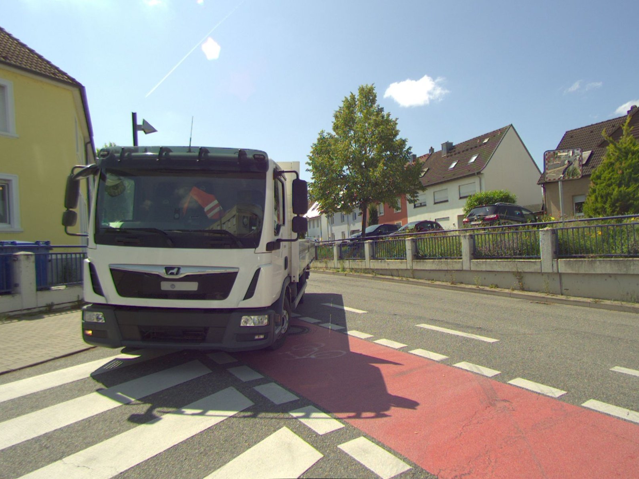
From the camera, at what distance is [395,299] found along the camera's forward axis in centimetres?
991

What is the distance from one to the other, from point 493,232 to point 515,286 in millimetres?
1761

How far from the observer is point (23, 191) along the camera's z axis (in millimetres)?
13316

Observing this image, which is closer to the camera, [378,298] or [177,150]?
[177,150]

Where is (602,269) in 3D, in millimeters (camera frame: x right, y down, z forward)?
(6988, 715, 9703)

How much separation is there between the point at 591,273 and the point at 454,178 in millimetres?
32231

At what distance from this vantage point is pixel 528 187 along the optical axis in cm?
4125

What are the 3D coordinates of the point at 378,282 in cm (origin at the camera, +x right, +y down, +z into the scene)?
(211, 148, 1399)

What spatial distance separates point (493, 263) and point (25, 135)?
1598cm

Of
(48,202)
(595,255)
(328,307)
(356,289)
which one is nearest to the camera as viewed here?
(328,307)

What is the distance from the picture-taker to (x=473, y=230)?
12712mm

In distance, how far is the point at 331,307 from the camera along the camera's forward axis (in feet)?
28.7

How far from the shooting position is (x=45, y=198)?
1391 centimetres

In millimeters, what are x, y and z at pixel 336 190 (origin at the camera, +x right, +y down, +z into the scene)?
(983, -2771, 23025)

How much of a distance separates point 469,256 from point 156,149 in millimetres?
10763

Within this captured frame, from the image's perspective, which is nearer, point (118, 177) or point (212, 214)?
point (118, 177)

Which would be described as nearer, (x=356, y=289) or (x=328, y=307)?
(x=328, y=307)

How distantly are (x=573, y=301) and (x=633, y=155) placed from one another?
17.8 meters

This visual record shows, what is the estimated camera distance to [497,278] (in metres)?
12.0

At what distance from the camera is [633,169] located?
2188cm

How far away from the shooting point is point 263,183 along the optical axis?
6050 millimetres

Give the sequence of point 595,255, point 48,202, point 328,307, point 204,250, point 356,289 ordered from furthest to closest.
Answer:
point 48,202 → point 356,289 → point 595,255 → point 328,307 → point 204,250

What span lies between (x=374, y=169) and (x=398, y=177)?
2.44m
